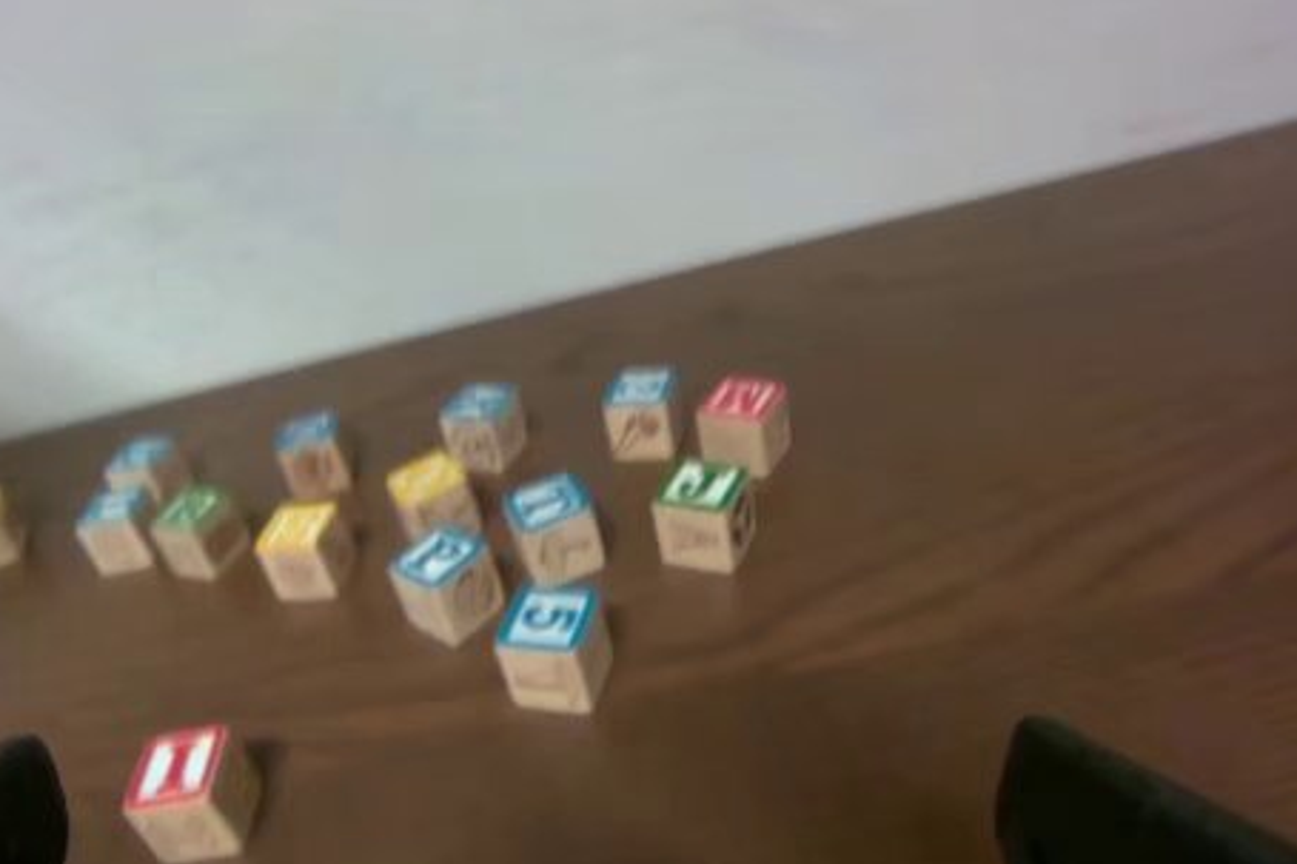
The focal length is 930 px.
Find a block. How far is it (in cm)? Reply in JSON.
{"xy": [195, 785], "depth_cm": 29.2}
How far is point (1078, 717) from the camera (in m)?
0.268
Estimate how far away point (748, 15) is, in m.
0.527
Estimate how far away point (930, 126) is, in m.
0.564
